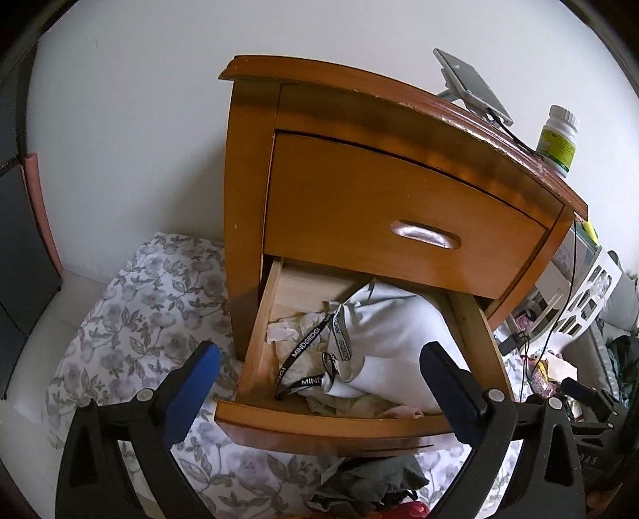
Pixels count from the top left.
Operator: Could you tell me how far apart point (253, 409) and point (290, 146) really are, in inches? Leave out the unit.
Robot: 9.1
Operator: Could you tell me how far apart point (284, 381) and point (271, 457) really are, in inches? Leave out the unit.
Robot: 8.1
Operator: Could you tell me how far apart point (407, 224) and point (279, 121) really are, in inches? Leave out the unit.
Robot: 6.9
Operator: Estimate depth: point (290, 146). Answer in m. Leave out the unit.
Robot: 0.208
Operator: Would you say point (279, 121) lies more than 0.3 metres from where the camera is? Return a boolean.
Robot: false
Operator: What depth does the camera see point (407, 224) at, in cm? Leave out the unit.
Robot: 26.1
